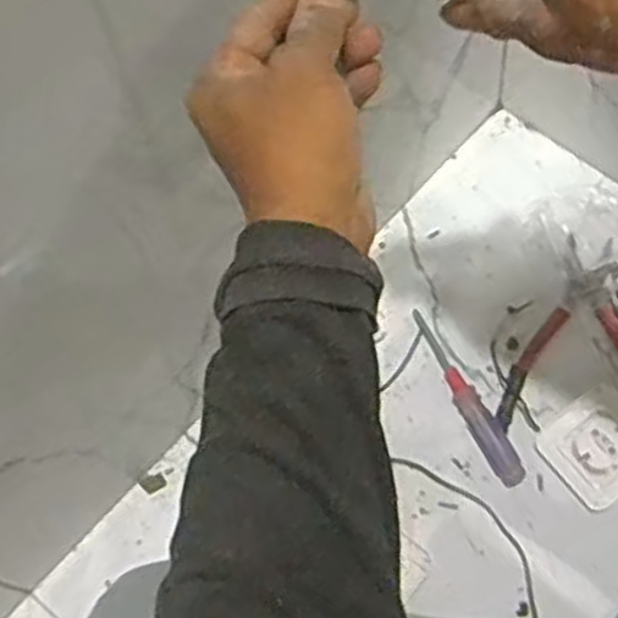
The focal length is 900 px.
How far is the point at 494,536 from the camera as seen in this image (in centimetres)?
69.2

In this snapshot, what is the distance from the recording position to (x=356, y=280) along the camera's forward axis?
0.372 metres

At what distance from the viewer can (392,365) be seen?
77.5cm

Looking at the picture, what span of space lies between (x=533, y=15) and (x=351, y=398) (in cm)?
17.6

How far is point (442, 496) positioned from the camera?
0.710 meters

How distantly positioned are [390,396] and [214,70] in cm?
41.1

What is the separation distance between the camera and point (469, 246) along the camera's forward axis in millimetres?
806

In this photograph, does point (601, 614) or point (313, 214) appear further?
point (601, 614)

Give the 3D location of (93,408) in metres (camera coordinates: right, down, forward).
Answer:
(-0.147, 0.070, 0.644)

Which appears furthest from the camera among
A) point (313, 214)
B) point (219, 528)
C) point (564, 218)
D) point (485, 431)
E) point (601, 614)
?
point (564, 218)

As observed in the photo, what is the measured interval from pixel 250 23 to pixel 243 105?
53mm

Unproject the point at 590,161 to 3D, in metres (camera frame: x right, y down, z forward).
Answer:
(0.262, -0.137, 0.822)

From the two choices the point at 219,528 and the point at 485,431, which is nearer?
the point at 219,528

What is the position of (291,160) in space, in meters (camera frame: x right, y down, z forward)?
(-0.006, -0.060, 0.375)

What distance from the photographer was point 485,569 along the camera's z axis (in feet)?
2.237

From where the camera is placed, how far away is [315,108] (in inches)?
14.89

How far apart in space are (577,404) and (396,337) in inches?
6.53

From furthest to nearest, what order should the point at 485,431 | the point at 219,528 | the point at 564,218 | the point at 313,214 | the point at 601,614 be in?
the point at 564,218 > the point at 485,431 > the point at 601,614 > the point at 313,214 > the point at 219,528

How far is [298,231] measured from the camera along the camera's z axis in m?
0.370

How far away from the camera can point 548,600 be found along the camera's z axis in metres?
0.663

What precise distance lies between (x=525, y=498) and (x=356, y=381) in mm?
390

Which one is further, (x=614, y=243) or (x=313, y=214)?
(x=614, y=243)

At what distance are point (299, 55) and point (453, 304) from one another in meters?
0.431
